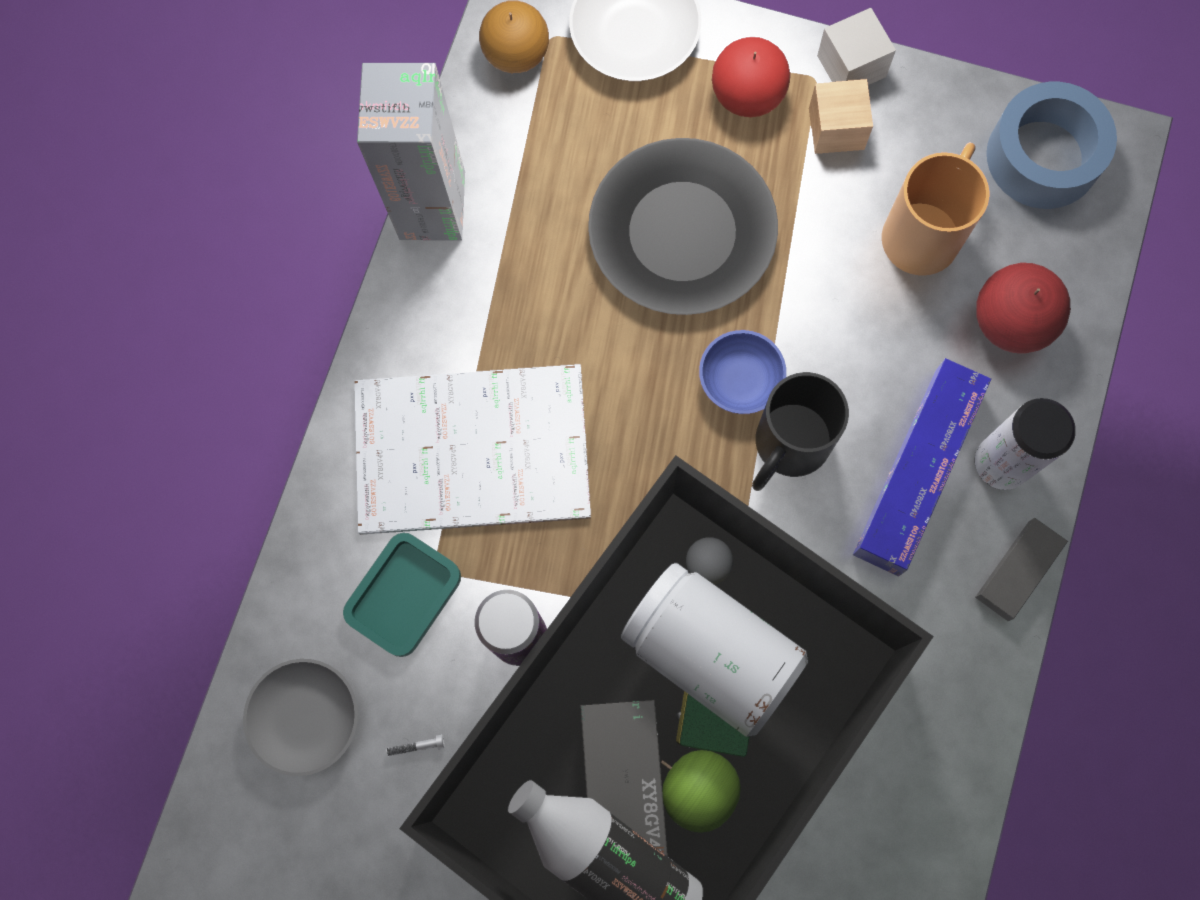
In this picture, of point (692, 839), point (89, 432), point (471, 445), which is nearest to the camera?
point (692, 839)

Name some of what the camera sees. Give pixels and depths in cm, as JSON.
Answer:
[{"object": "block", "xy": [840, 116], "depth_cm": 127.8}, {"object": "bolt", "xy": [417, 746], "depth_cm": 118.8}]

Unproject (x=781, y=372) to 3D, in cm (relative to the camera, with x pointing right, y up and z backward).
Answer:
(17.0, 7.3, -125.0)

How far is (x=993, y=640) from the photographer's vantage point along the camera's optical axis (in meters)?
1.21

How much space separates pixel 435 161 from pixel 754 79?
33.4cm

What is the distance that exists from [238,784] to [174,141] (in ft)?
4.09

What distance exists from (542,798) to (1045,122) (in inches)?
32.44

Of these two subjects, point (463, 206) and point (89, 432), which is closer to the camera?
point (463, 206)

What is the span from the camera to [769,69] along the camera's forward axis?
1.27 meters

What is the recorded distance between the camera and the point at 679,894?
105.5 cm

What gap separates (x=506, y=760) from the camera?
46.84 inches

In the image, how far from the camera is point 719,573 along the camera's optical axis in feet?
3.90

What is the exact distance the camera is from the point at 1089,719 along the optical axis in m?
1.86

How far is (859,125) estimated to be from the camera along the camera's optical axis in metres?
1.28

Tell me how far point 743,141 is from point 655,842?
0.68 metres

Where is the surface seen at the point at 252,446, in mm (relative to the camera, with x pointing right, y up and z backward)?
(-516, 5, -1979)

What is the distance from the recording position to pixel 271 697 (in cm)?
120.3

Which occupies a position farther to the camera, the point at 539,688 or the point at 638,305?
the point at 638,305
